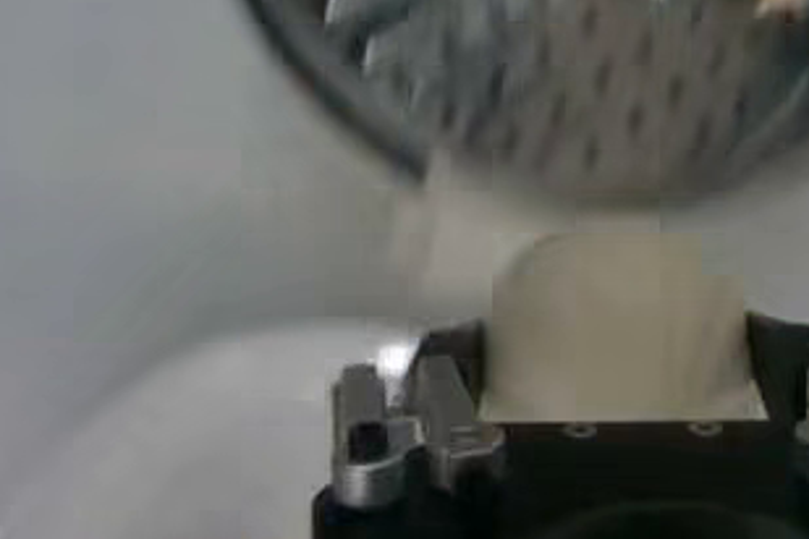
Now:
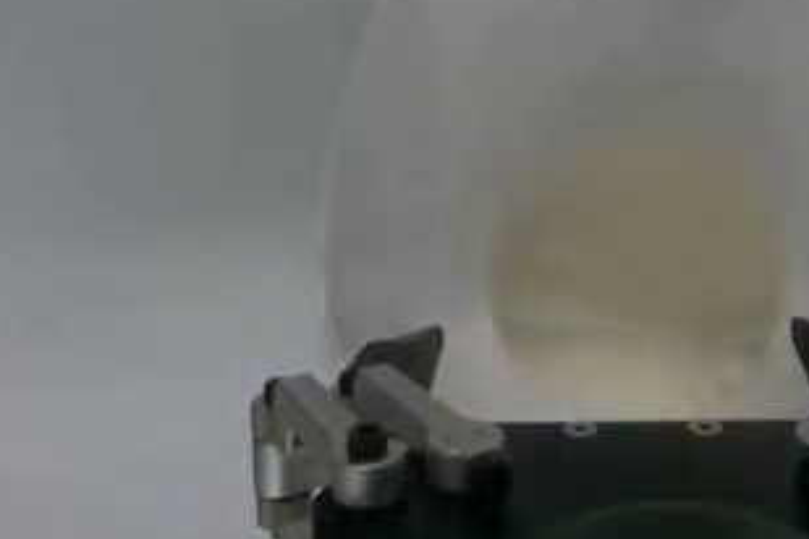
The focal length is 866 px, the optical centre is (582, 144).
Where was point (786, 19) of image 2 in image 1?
[283, 446]
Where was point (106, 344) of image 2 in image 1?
out of view
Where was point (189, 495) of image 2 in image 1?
out of view
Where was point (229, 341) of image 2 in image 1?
out of view
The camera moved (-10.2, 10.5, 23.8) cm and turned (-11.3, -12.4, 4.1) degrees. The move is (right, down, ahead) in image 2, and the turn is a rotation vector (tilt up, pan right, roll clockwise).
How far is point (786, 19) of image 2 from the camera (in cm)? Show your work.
Match in image 1: (283, 446)
Lens distortion: small
Without the rotation = (283, 446) rotated by (11.3, 12.4, -4.1) degrees = (505, 267)
Disparity in x = 505 - 786 = -281 px
Pixels from centre = 505 - 582 = -77 px
Depth = (focal length * move right - pixels from centre * move ahead) / disparity = (866 * (-10.2) - (-77) * 23.8) / (-281) = (-8833.2 - (-1832.6)) / (-281) = -7000.6 / (-281) = 24.9 cm
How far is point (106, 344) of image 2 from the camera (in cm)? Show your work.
Match in image 1: out of view, so can't triangulate
Estimated depth: about 23.9 cm
